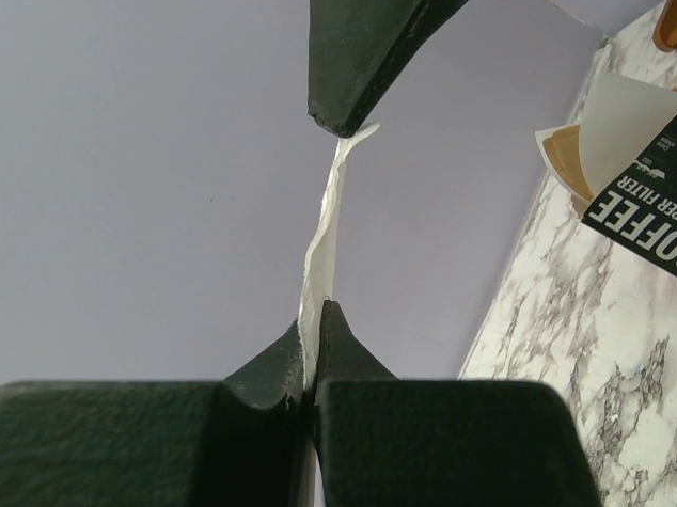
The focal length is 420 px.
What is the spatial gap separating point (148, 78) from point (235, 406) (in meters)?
0.73

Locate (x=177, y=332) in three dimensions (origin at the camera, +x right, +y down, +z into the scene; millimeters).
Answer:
(-245, 121, 639)

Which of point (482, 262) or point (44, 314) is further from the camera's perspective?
point (482, 262)

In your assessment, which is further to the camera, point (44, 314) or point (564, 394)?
point (44, 314)

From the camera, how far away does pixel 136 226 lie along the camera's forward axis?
2.085ft

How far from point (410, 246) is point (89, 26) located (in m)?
0.61

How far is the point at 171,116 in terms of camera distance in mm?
654

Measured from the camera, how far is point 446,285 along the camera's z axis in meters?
0.73

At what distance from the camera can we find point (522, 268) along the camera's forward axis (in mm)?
681

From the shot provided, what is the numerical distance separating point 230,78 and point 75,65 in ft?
0.75

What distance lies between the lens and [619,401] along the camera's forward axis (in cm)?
40.1

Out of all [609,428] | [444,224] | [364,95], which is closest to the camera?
[364,95]

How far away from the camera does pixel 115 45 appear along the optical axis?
646 mm

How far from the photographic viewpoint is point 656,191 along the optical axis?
0.35m

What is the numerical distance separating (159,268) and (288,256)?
197 millimetres

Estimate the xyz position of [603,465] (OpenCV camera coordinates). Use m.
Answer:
(0.250, 0.200, 0.385)

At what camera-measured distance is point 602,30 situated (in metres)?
0.81

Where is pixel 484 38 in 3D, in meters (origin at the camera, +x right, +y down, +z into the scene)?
(0.271, -0.398, 0.771)

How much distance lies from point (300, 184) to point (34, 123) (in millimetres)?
401

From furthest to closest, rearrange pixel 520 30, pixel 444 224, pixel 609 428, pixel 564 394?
1. pixel 520 30
2. pixel 444 224
3. pixel 564 394
4. pixel 609 428

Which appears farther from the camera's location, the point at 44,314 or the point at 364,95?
the point at 44,314

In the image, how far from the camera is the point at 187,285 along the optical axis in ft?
2.12

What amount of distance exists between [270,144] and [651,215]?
0.52m
